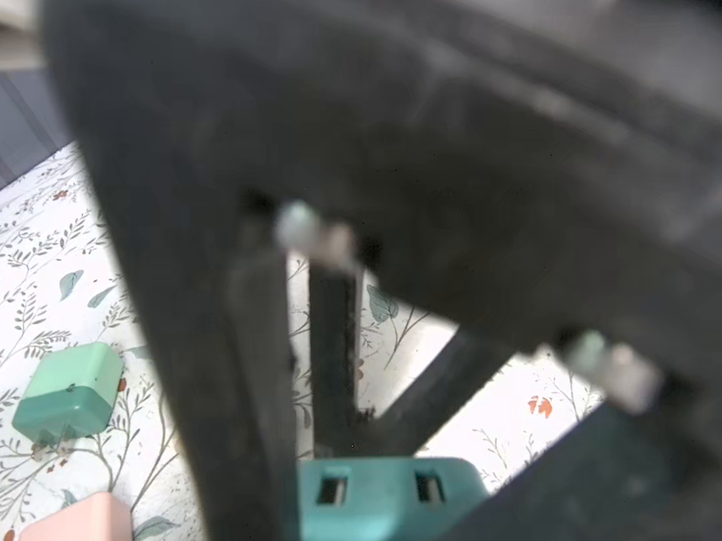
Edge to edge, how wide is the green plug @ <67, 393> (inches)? Approximately 1.9 in
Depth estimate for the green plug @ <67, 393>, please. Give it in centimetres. Approximately 24.4 cm
